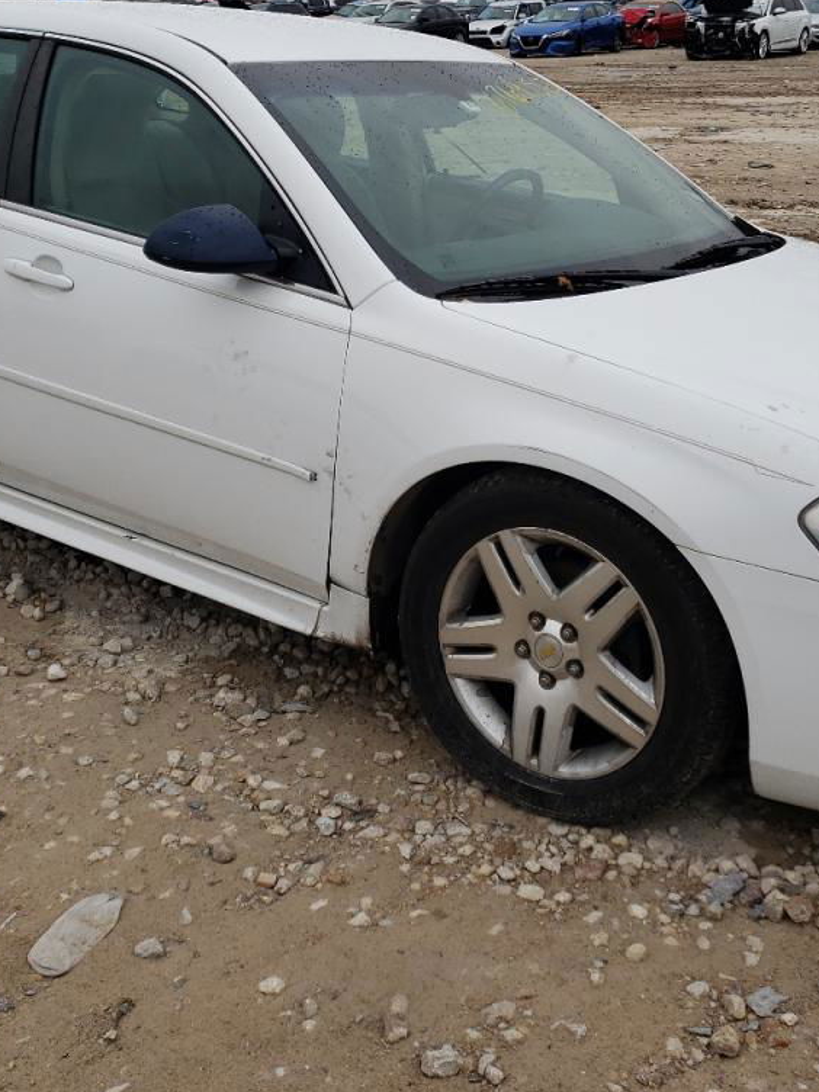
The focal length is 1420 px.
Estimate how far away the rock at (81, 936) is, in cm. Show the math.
Opposite edges: (114, 894), (36, 973)
True size: about 20.4 cm
Size in the image = sqrt((114 - 36)^2 + (973 - 894)^2) = 111 px
Depth = focal length * true size / size in the image = 1420 * 20.4 / 111 = 261.0 cm
